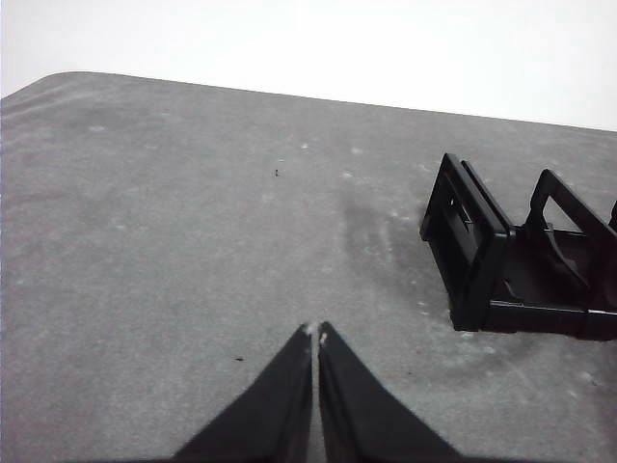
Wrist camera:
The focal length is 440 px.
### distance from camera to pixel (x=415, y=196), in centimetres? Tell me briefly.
From the lens, pixel (x=415, y=196) is about 45.9 centimetres away.

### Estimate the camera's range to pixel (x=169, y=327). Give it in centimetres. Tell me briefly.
The z-distance from the camera to pixel (x=169, y=327) is 27.1 centimetres.

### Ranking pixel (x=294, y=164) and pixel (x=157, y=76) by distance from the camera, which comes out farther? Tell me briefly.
Of pixel (x=294, y=164) and pixel (x=157, y=76), the one farther from the camera is pixel (x=157, y=76).

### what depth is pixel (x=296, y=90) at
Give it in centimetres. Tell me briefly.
In camera coordinates, pixel (x=296, y=90) has a depth of 69.0 centimetres.

